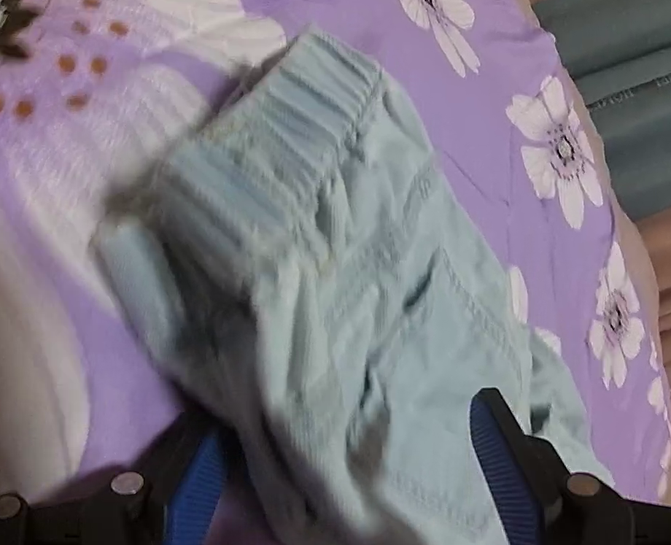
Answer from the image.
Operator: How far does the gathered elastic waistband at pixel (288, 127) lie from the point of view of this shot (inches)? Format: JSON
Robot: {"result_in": 4.4}
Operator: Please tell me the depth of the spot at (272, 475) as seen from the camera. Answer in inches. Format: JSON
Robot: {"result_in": 4.1}
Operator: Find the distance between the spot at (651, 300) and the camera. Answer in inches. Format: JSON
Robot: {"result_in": 45.3}
